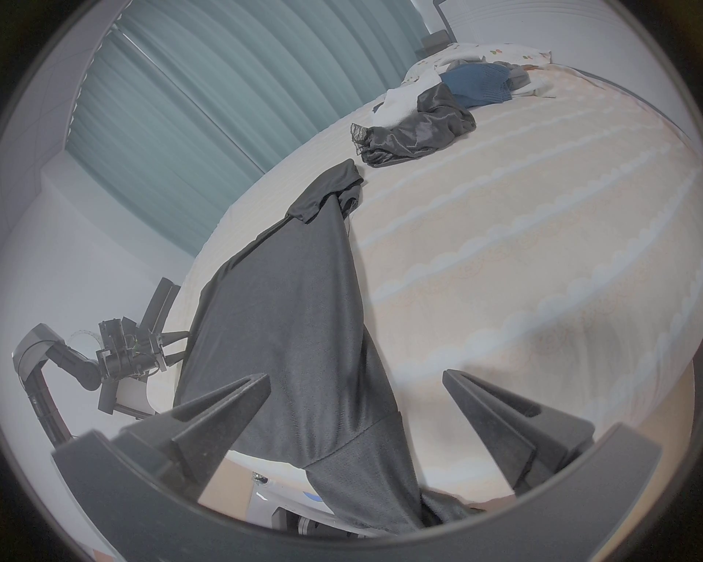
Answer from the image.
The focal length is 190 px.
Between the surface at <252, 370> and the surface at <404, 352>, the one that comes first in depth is the surface at <404, 352>.
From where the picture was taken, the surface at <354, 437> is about 11.2 centimetres away.
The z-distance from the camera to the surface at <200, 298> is 44.6 centimetres.
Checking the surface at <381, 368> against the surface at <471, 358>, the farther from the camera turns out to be the surface at <381, 368>.
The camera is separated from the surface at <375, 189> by 27.2 centimetres.
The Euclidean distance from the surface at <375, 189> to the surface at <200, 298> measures 52.8 centimetres.
